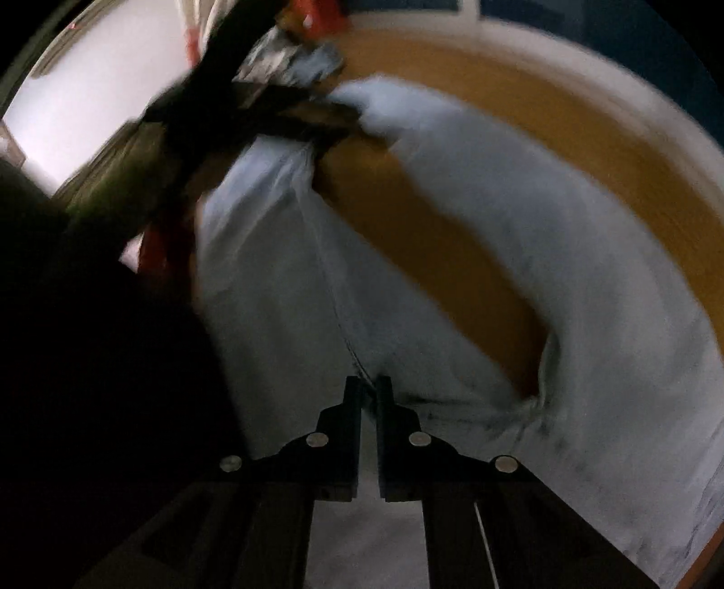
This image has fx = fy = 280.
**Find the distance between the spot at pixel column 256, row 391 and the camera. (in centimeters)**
Around 17.4 cm

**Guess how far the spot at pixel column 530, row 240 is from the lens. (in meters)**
Around 0.176 m

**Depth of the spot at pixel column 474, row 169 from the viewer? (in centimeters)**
Around 20.8 cm

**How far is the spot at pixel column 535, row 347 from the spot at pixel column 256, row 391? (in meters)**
Around 0.190 m

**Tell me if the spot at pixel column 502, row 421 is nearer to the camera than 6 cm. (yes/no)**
No

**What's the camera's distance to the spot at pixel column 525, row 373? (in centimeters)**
Around 15.1 cm

